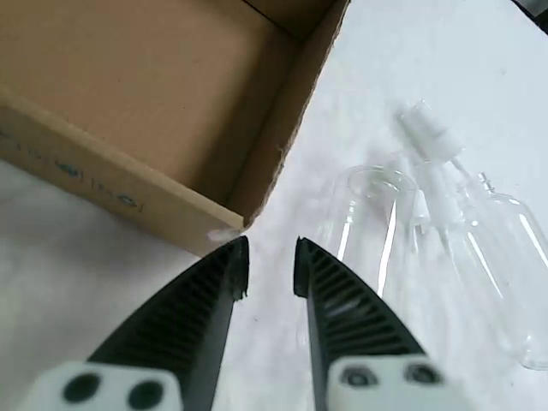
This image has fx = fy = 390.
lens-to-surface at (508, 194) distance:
30 cm
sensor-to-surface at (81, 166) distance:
14 cm
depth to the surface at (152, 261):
18 cm
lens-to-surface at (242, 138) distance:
22 cm
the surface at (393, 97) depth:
28 cm
